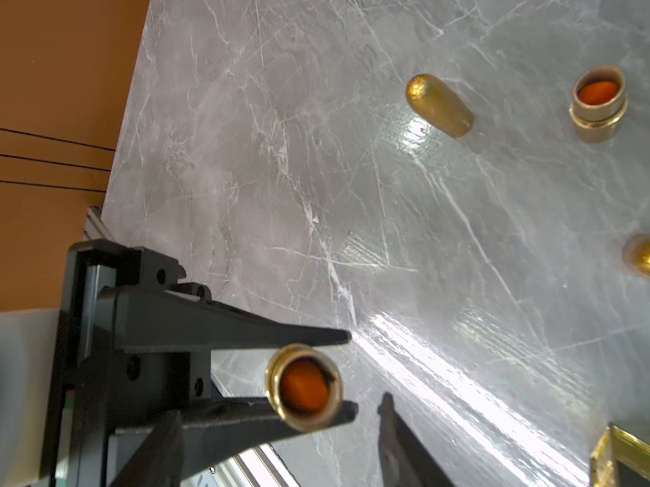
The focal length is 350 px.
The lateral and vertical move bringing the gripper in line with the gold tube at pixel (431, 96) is 7 cm to the right and 6 cm up.
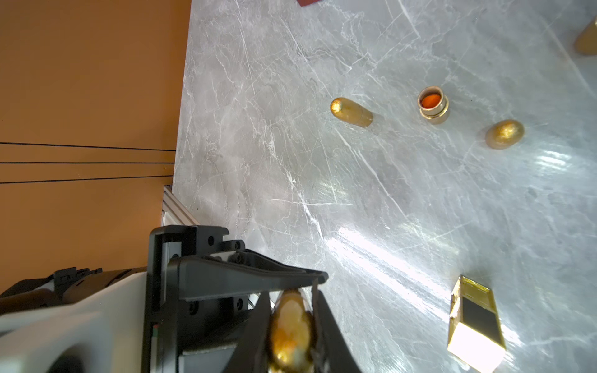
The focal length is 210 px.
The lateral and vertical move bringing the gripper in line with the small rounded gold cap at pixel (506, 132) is 15 cm to the right and 5 cm up.
